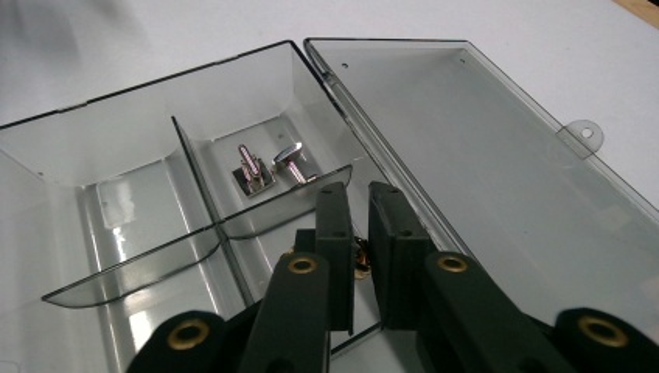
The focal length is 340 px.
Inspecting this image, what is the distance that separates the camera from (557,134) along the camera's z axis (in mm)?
188

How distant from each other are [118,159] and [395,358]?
148mm

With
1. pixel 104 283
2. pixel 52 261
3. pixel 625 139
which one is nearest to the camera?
pixel 104 283

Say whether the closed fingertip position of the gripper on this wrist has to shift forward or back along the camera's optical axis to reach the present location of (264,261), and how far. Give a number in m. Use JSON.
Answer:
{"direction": "forward", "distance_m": 0.032}

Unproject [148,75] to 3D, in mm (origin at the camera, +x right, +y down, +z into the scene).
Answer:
(-108, -67, 201)

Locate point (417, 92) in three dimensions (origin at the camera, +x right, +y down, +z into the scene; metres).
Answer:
(0.053, -0.056, 0.201)

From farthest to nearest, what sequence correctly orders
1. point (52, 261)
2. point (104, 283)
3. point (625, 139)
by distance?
point (625, 139) → point (52, 261) → point (104, 283)

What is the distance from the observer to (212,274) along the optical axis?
141mm

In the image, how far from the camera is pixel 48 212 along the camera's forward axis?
0.155 meters

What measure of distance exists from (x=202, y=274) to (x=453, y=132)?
146mm

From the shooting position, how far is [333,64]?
0.694 ft

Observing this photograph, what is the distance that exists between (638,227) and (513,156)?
0.209 ft

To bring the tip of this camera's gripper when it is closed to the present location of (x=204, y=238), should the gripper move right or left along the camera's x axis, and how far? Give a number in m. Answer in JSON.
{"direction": "left", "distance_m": 0.057}

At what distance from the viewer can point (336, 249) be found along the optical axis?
7.3 cm

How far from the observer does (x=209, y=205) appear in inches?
5.29

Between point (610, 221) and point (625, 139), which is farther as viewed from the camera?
point (625, 139)

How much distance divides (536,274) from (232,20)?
0.766ft

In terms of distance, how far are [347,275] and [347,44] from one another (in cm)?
18.6

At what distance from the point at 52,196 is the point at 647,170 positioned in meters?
0.300

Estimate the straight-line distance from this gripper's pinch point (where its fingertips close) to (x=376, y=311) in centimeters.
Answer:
4.8

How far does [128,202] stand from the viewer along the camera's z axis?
15.6 centimetres

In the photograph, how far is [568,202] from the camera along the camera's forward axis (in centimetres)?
16.6

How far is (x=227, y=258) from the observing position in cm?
13.7

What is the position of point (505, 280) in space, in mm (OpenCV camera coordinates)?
(76, 41, 145)

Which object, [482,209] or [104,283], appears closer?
[104,283]

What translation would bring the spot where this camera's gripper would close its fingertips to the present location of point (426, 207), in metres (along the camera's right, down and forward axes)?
(0.037, 0.003, 0.048)

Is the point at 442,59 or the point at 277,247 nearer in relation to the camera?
the point at 277,247
